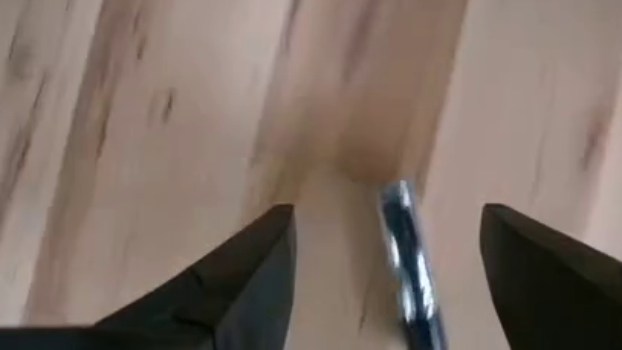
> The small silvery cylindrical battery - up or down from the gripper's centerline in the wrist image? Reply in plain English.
Move down in the image.
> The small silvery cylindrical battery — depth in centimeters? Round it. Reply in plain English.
That's 12 cm.
